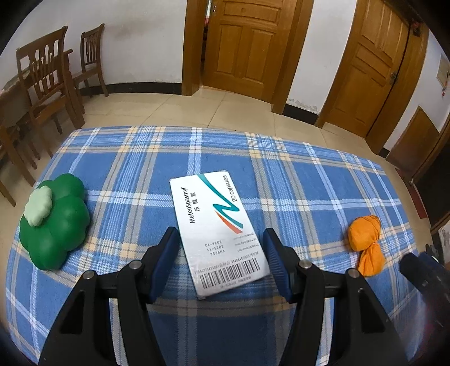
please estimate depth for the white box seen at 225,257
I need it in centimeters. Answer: Roughly 10 cm.
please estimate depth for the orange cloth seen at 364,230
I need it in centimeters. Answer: Roughly 12 cm.
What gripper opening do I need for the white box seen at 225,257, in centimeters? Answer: Roughly 5 cm.
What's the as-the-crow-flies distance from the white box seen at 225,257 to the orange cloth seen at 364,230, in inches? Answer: Roughly 5 in.
